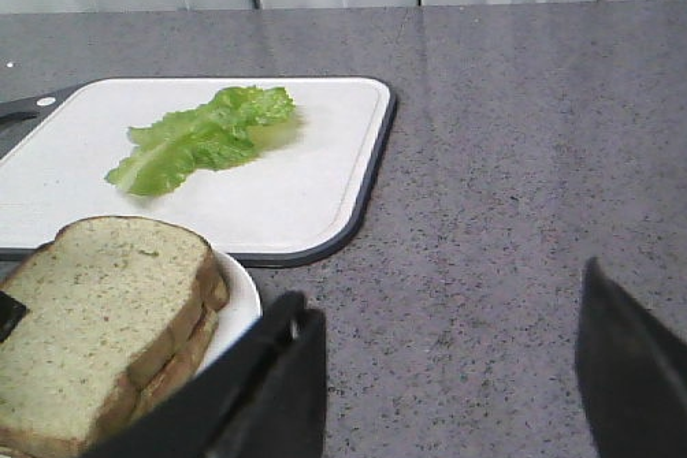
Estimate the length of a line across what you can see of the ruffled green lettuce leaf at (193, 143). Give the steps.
True size ~ 14.9 cm
Endpoints: (106, 179), (293, 102)
Apparent size = sqrt((293 - 106)**2 + (179 - 102)**2) = 202 px
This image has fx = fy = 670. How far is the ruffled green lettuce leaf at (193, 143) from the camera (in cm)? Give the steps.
Depth = focal length * true size / apparent size = 670 * 14.9 / 202 = 49.4 cm
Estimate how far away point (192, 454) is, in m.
0.069
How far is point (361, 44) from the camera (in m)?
0.705
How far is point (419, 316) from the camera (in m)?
0.391
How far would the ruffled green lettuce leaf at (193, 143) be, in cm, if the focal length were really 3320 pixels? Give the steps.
Depth = focal length * true size / apparent size = 3320 * 14.9 / 202 = 244.9 cm
